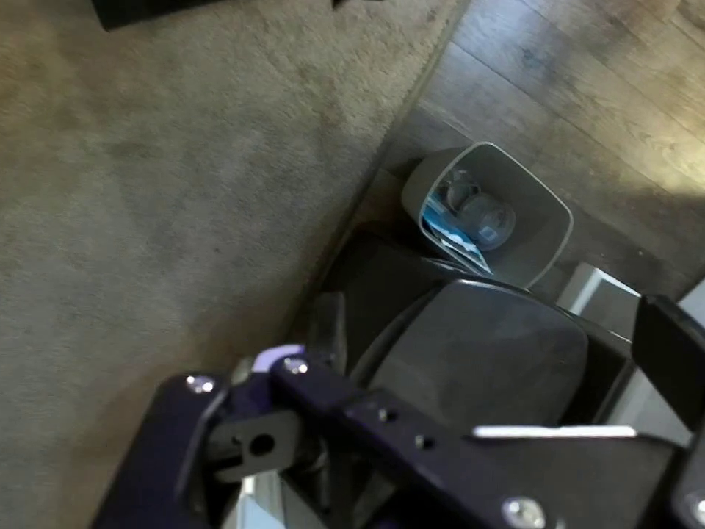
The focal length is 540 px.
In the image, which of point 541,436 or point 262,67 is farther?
point 262,67

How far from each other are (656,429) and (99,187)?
40.92 inches

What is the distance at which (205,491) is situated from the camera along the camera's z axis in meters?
0.09

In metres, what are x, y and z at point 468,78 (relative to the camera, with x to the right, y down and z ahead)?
(0.248, -0.395, 1.133)

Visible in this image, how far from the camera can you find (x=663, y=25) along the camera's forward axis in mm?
1164

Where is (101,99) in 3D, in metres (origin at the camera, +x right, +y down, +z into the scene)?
(-0.457, -0.302, 1.025)

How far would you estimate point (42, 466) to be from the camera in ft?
3.95

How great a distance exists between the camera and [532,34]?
112.8cm

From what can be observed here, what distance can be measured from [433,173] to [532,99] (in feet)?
1.13

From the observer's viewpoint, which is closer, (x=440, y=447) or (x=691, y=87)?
(x=440, y=447)

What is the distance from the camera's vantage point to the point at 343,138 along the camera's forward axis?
112.5cm

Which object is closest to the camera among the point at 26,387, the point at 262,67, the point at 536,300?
the point at 536,300

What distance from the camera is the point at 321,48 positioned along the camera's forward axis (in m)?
1.07

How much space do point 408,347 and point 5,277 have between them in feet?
2.80

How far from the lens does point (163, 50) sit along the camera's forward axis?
3.350ft

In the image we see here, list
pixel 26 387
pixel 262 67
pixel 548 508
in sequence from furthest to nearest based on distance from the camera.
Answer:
pixel 26 387, pixel 262 67, pixel 548 508

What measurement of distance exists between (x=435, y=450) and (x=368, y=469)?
0.64 inches

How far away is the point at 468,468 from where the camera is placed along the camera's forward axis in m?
0.08

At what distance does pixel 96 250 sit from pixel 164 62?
1.269 ft

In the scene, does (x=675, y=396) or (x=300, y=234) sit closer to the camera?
(x=675, y=396)

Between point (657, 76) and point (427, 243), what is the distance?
721 millimetres

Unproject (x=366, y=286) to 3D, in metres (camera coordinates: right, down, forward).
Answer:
(0.026, 0.041, 0.973)

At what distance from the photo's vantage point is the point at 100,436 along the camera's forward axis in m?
1.21
